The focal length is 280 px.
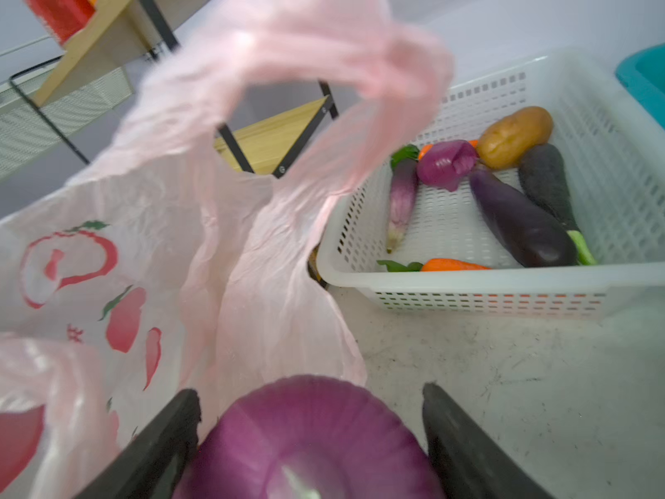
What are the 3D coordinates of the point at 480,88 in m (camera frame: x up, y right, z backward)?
(0.215, 0.208, -0.413)

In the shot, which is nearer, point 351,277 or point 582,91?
point 351,277

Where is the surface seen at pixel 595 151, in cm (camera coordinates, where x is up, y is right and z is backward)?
(8.8, 25.1, -29.1)

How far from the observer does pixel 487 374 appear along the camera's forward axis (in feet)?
0.86

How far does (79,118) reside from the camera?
16.30 inches

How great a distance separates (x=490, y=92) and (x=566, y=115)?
0.10 meters

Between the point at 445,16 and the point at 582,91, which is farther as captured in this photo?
the point at 445,16

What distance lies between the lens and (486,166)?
15.36 inches

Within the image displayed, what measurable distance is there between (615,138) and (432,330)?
223mm

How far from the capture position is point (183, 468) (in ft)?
0.26

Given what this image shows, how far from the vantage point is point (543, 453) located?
0.22m

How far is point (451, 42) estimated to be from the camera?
16.18 inches

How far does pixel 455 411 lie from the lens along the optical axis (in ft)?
0.27

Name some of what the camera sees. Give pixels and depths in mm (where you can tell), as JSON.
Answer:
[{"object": "purple onion", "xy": [311, 440]}, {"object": "dark eggplant", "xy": [518, 221], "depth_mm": 288}, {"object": "white basket", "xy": [647, 276]}]

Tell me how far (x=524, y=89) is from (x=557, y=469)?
40.5 cm

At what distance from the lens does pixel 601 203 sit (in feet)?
0.90

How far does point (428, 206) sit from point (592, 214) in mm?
169

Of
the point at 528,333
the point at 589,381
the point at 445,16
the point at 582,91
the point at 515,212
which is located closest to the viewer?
the point at 589,381
